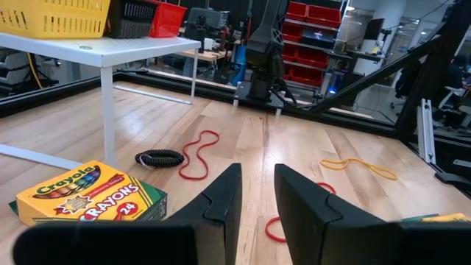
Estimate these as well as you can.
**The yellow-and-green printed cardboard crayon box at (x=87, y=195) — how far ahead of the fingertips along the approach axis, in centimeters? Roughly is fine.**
8

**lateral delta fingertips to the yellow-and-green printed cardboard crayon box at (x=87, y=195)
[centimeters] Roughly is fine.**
left: 14

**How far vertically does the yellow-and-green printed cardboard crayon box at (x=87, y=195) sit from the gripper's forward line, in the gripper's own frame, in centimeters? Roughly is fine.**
down: 6

